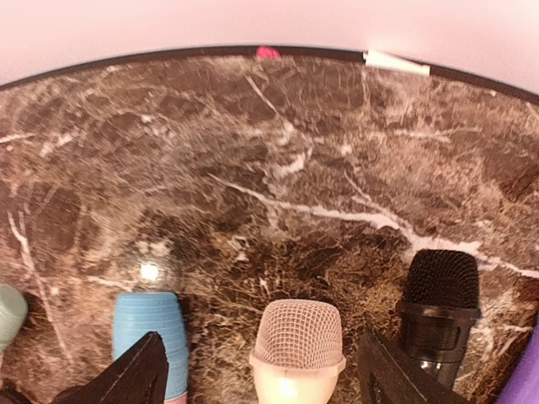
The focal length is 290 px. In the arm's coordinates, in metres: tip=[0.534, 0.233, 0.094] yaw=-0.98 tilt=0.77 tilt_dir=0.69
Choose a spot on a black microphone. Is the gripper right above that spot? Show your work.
Black microphone: at (439, 305)
Spot straight below the gripper: (270, 336)
Offset right in the image: about 0.083 m
Offset up in the image: about 0.009 m
Image right, in the arm's axes = (cos(yaw), sin(yaw)) = (cos(-0.98), sin(-0.98)) = (0.557, -0.830)
Image up, in the arm's axes = (-sin(yaw), cos(yaw)) = (0.830, 0.557)
Move = offset right * image right + offset up * image up = 0.083 * (0.557, -0.830) + 0.009 * (0.830, 0.557) = (0.054, -0.064) m
Target = tip + move = (0.534, 0.233) + (0.054, -0.064) = (0.588, 0.169) m
Distance to move = sqrt(0.054^2 + (-0.064)^2) = 0.084 m
Lined up (within 0.02 m)? 0.084 >= 0.02, so no
